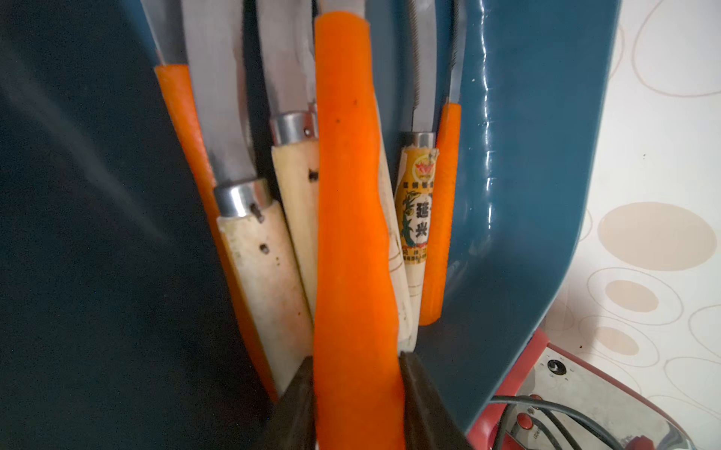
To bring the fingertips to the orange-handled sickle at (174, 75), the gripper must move 6 cm to the left, 9 cm up and 2 cm forward.
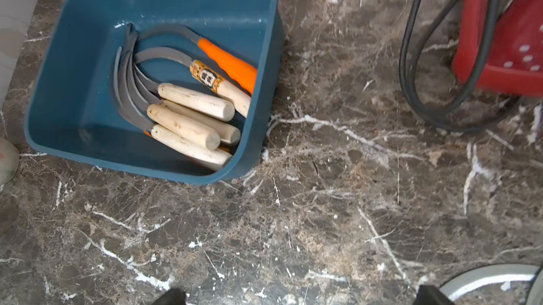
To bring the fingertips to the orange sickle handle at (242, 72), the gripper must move 8 cm to the left, 5 cm up and 26 cm forward.
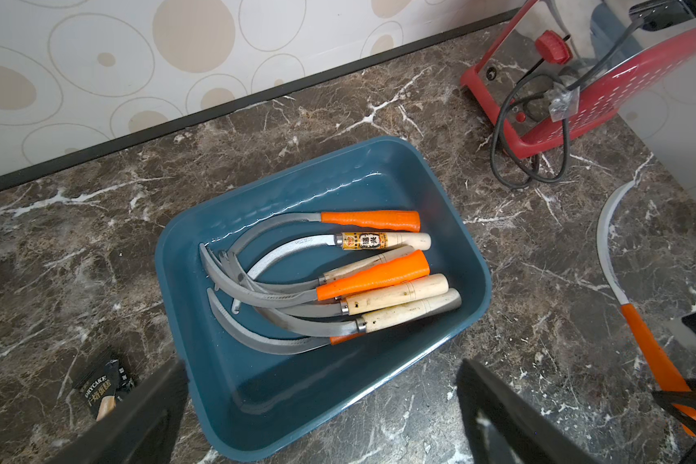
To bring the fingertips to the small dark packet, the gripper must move 23 cm to the left, 19 cm down and 13 cm forward.
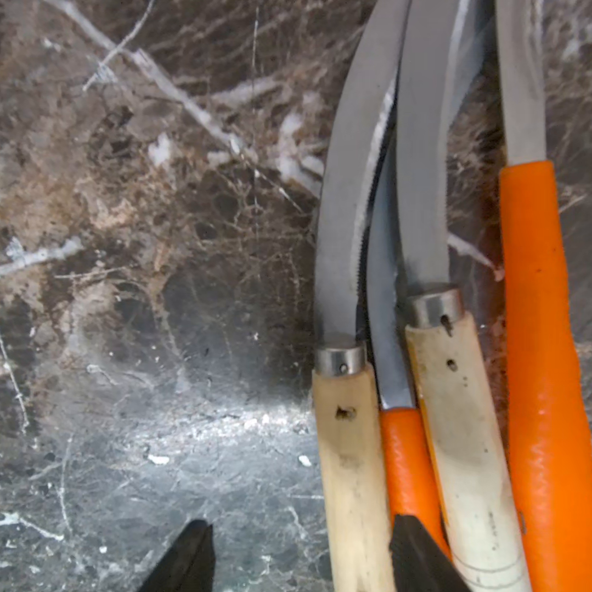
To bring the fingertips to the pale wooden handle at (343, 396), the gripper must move 1 cm to the right, 2 cm up and 3 cm forward.
